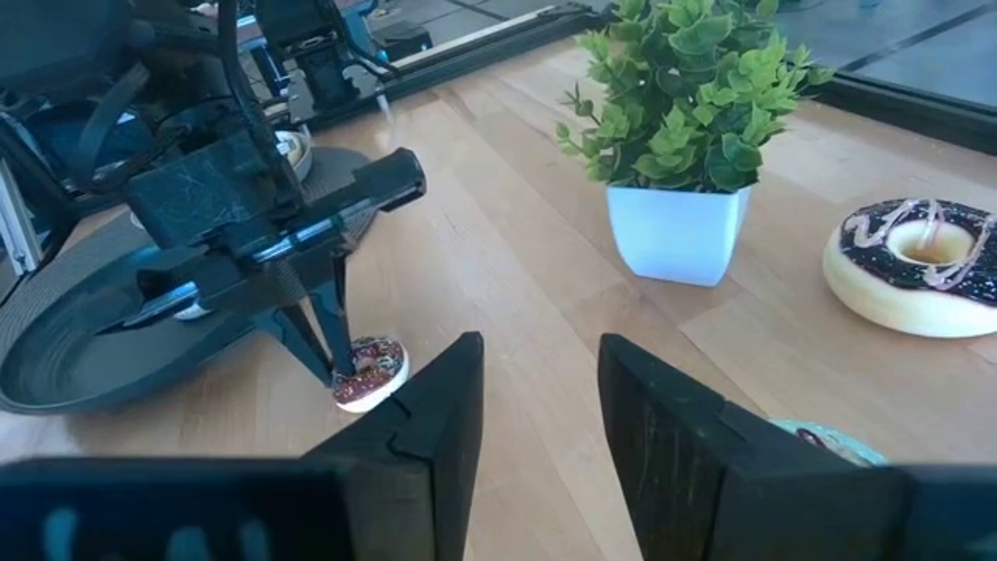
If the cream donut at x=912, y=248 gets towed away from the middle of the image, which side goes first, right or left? Right
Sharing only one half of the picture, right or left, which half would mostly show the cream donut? Right
